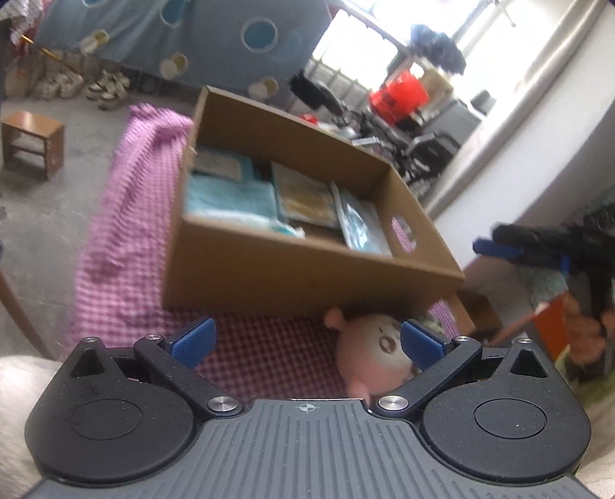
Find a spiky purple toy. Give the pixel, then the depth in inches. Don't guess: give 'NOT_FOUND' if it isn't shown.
NOT_FOUND
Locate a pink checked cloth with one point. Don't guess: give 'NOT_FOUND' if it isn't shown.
(127,238)
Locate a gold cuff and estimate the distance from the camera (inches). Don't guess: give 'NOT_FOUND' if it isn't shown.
NOT_FOUND
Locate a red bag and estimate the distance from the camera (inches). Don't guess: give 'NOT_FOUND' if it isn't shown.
(399,96), 50.6 inches
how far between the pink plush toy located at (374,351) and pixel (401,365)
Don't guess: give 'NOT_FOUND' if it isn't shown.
1.3 inches
